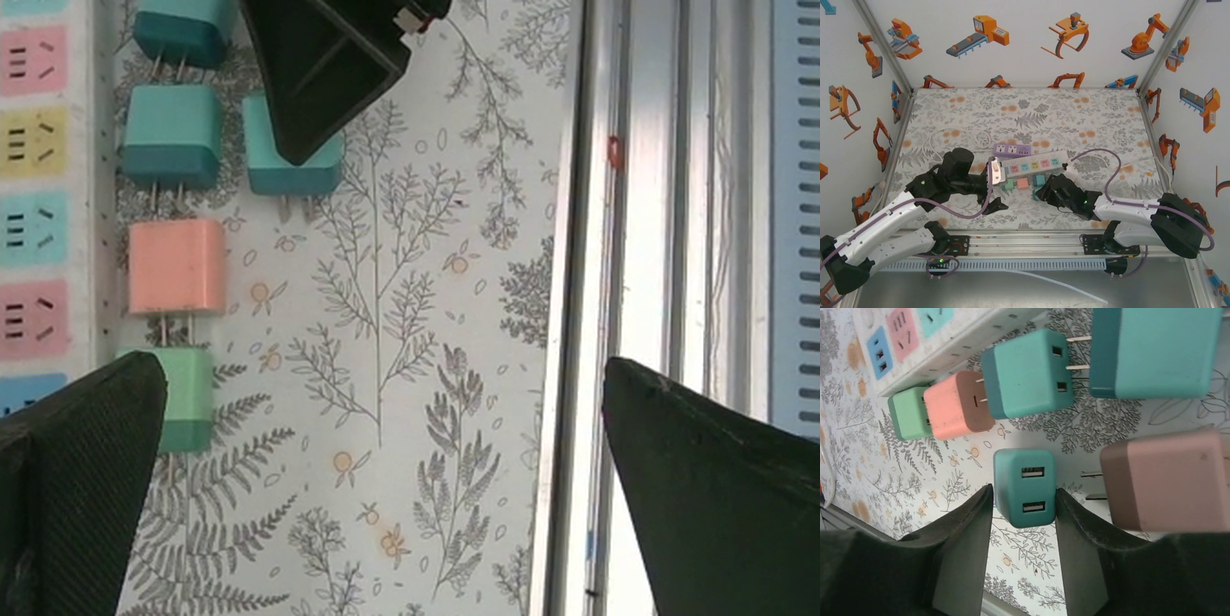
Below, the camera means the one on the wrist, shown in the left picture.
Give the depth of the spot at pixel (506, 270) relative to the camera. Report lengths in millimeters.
345 millimeters
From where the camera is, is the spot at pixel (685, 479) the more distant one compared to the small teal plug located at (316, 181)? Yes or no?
No
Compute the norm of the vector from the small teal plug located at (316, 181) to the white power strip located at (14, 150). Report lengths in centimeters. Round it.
14 centimeters
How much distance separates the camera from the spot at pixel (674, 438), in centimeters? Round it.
12 centimeters
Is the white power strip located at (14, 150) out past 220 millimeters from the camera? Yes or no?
Yes
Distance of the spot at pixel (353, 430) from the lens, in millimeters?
332 millimeters
